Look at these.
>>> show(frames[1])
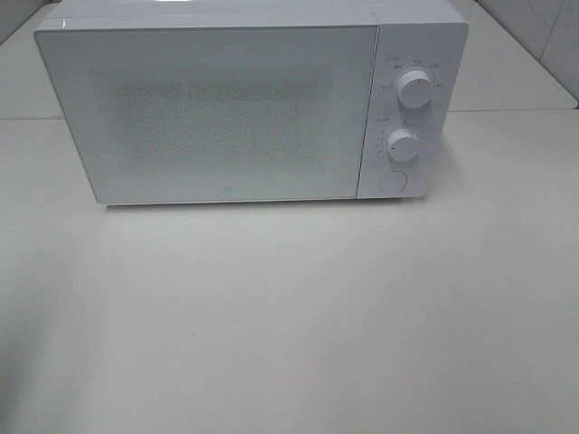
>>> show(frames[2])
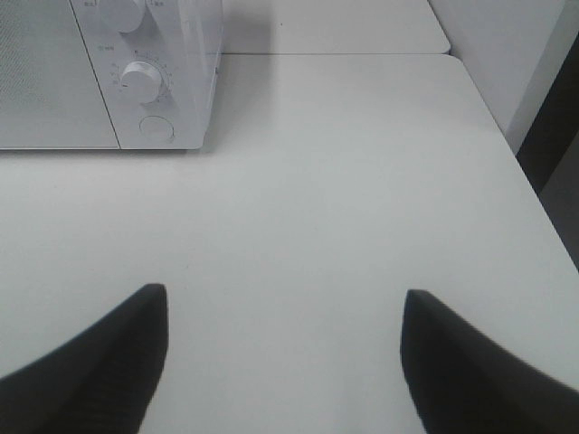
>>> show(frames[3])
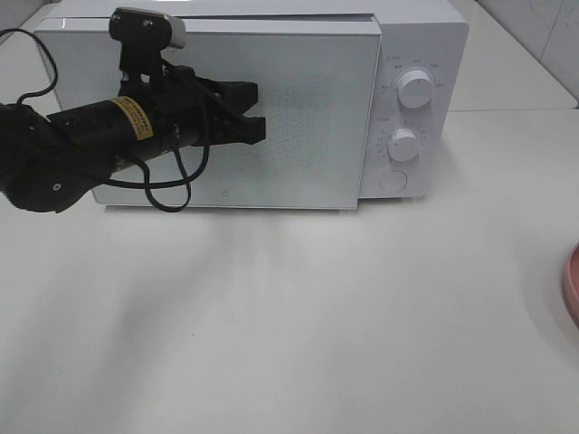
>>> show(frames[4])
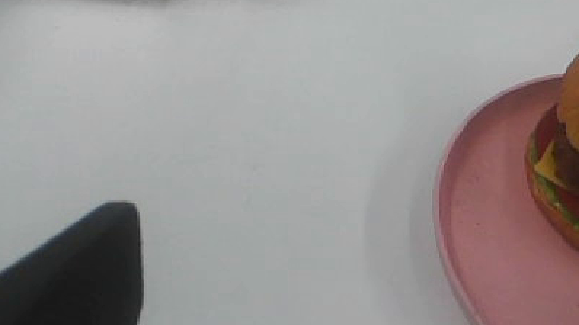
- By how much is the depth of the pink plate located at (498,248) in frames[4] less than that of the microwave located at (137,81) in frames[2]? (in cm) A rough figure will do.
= 6
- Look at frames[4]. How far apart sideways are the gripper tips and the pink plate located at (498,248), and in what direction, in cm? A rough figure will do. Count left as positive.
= -6
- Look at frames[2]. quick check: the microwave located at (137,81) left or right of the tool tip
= left
